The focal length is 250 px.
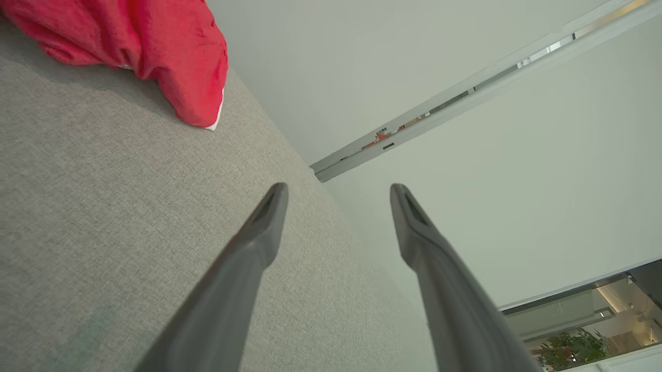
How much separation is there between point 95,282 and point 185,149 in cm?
13.0

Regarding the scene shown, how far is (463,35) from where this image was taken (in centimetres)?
58.6

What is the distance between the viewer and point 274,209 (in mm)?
91

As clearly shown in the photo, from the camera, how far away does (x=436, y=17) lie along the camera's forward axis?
1.877ft

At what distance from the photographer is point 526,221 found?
829 millimetres

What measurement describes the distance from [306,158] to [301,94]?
19.3 cm

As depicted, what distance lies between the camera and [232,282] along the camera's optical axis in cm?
6.5

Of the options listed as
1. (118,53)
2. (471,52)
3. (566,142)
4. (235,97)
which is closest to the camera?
(118,53)

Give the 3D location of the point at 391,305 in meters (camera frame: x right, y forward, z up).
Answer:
(0.123, 0.507, -0.259)

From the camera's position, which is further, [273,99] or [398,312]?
[273,99]

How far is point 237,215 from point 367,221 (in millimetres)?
673

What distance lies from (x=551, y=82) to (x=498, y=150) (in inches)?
8.15

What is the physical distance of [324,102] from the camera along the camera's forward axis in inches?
26.98

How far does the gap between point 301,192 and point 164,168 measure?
208 millimetres

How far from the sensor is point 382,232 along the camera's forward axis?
0.893 metres

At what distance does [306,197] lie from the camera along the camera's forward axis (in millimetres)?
400

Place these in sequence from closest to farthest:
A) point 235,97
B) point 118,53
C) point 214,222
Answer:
1. point 118,53
2. point 214,222
3. point 235,97

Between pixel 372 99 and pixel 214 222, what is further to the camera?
pixel 372 99

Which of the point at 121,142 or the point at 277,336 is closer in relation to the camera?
the point at 121,142

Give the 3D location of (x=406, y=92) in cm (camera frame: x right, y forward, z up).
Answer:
(19.8, 65.8, 22.3)

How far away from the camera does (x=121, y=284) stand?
0.149 metres

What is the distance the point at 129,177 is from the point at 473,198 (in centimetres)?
86.7

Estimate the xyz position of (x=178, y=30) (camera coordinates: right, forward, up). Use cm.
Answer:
(-12.2, 19.6, 11.8)
